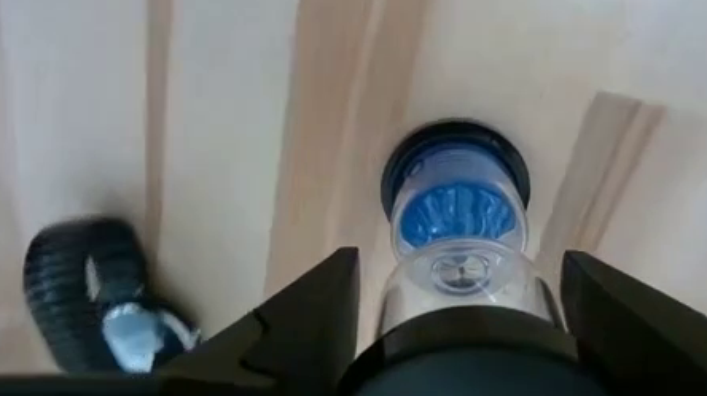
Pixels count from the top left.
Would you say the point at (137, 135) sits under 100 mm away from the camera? no
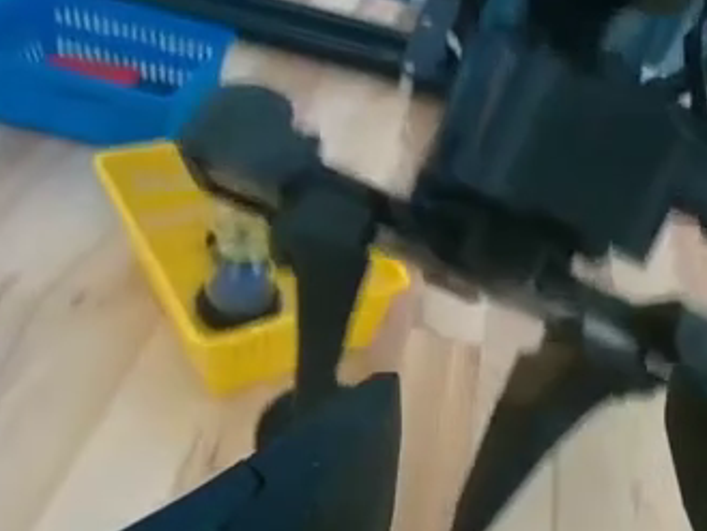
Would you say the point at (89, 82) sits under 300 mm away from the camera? no
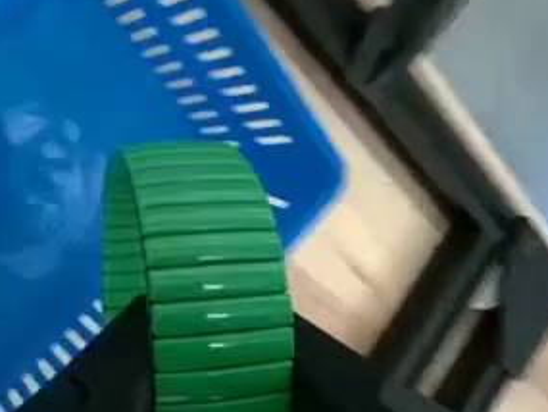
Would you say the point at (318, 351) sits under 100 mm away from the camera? yes
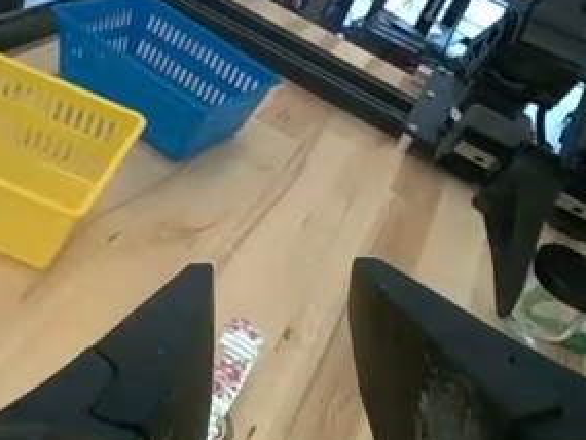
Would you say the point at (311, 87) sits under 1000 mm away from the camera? yes
